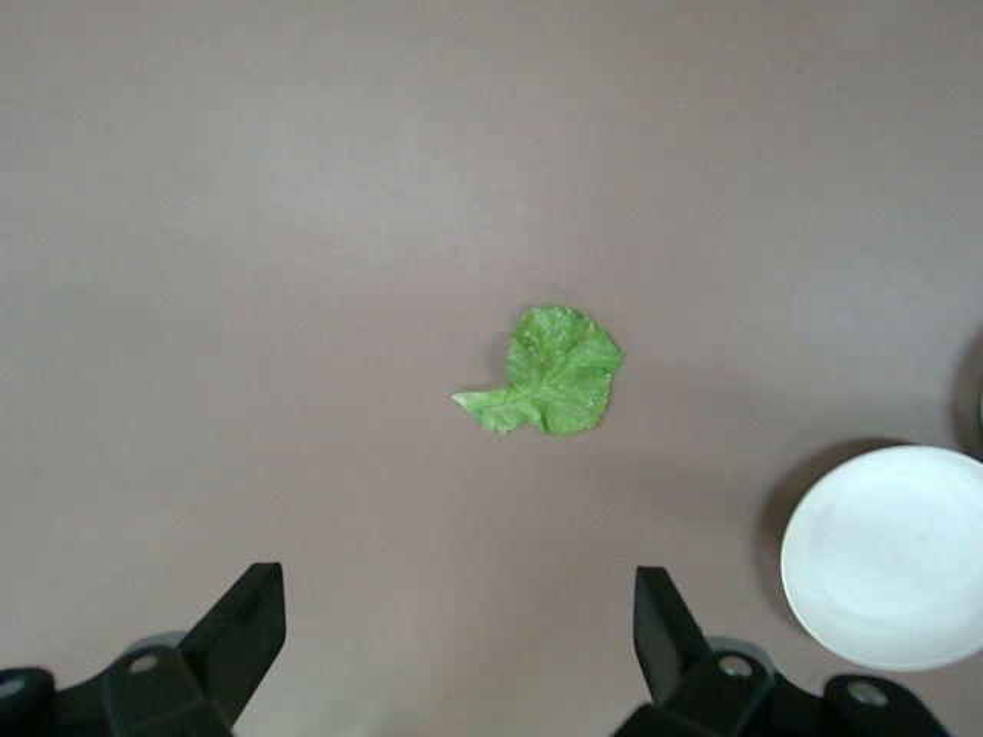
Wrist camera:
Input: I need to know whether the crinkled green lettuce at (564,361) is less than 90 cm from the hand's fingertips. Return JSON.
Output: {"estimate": true}
